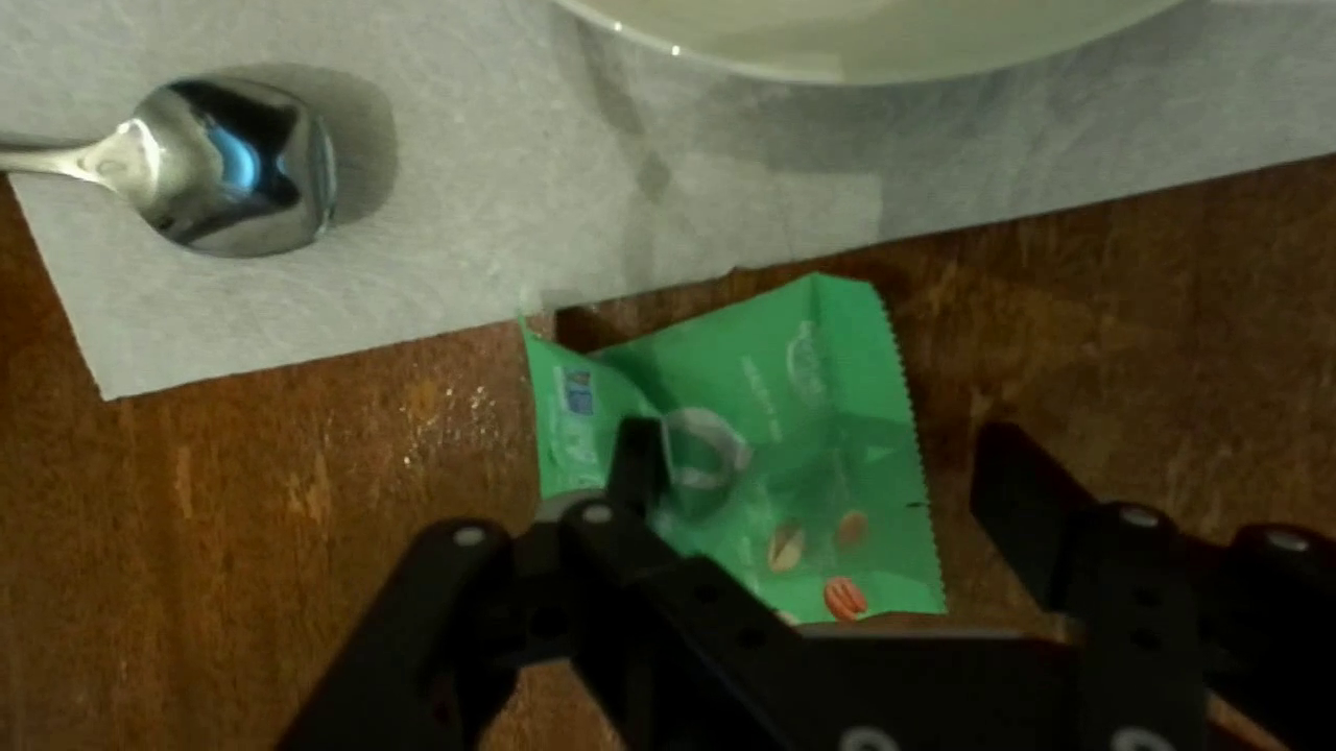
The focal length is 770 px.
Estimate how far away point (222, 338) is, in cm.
18.6
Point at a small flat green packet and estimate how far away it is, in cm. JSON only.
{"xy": [804, 416], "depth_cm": 16.3}
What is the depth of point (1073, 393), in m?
0.17
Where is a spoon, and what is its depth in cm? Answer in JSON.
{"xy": [235, 167], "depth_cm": 15.1}
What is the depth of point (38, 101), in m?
0.18
